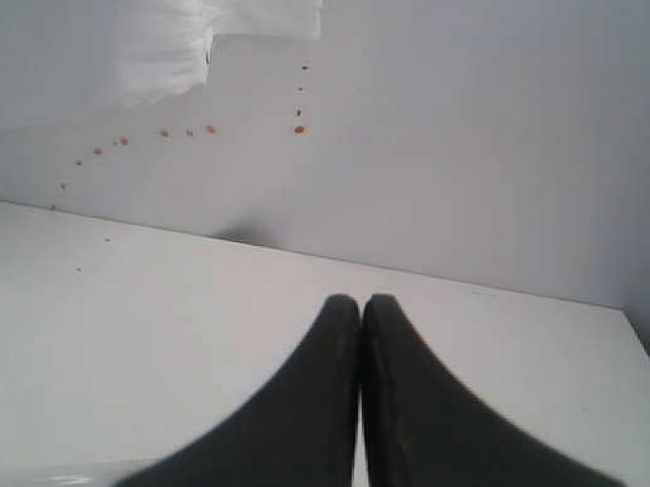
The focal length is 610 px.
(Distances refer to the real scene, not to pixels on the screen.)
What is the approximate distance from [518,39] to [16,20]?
389 mm

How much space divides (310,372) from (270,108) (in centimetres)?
48.0

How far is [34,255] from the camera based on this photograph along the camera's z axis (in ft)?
1.852

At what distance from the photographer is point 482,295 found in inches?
24.88

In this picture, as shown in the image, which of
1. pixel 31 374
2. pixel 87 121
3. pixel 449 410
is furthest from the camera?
pixel 87 121

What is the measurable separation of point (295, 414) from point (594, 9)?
1.616 ft

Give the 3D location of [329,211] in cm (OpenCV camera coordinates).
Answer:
(0.5, -3.1, 60.6)

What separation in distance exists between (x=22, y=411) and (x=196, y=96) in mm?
280

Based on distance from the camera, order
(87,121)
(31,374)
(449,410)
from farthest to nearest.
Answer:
(87,121) → (31,374) → (449,410)

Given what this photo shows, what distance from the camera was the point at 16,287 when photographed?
52.6cm

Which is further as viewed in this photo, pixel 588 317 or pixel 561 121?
pixel 588 317

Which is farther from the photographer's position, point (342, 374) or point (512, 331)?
point (512, 331)

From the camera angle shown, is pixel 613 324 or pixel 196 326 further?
pixel 613 324

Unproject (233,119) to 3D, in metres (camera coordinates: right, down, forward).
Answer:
(-0.083, -0.112, 0.553)

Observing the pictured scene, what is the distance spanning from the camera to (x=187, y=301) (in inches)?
21.57

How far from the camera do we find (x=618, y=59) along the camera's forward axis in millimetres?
489

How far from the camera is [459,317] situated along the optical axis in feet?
1.945

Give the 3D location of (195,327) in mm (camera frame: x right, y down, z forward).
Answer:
(-107, 69, 521)

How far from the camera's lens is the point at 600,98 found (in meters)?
0.510

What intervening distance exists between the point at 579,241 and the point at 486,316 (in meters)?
0.118

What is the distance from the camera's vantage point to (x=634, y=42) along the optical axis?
18.88 inches

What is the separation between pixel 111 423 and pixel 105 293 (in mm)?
140

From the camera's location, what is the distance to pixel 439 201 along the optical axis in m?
0.587
